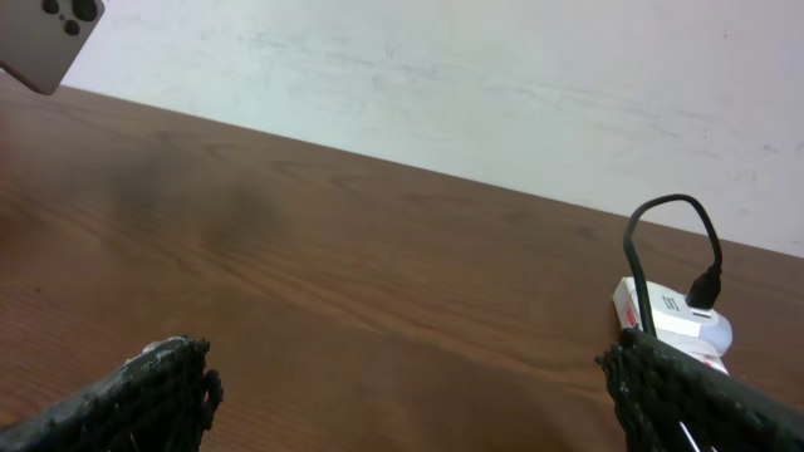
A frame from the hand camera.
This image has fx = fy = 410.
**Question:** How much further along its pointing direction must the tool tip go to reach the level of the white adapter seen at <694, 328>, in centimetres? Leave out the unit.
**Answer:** 17.7

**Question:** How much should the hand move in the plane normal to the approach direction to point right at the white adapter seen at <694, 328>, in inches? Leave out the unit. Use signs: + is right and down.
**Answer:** [8.8, 5.1]

